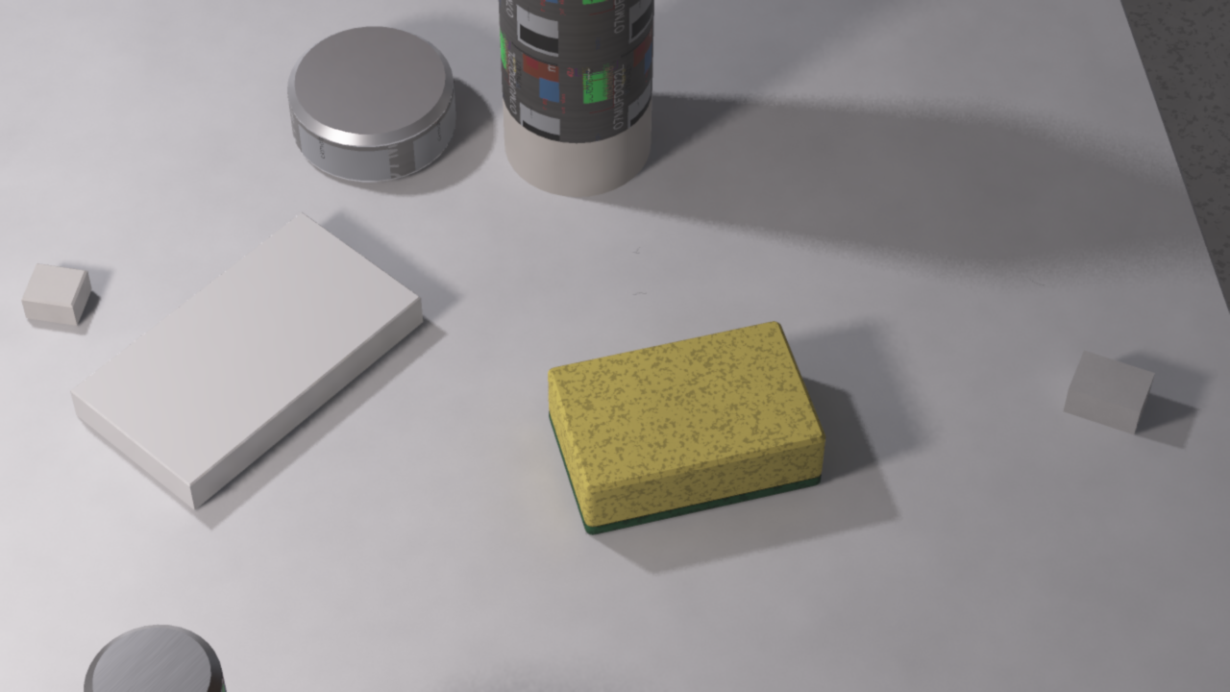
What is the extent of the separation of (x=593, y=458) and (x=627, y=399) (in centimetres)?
3.7

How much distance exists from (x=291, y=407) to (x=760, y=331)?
0.223 meters

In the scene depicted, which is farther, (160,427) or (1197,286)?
(1197,286)

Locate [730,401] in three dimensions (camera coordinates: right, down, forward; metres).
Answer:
(0.053, 0.025, 1.207)

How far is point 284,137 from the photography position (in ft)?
4.460

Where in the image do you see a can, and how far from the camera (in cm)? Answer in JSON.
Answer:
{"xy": [372, 104], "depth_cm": 132.6}

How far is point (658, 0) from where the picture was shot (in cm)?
142.4

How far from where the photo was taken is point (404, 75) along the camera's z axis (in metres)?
1.339

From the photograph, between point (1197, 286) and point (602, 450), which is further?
point (1197, 286)

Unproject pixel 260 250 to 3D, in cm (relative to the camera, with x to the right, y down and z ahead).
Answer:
(-17.4, -4.7, 128.5)

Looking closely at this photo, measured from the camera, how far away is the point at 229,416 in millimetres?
1221

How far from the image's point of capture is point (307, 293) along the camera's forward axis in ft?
4.159

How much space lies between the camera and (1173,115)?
224.9 cm

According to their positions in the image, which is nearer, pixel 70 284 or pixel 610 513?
pixel 610 513

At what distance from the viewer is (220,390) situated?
123.1 centimetres

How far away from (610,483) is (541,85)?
216mm

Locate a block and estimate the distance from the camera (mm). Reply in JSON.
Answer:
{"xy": [1108, 392], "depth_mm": 1235}

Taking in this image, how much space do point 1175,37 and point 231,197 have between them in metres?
1.211

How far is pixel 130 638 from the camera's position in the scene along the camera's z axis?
1.011 meters
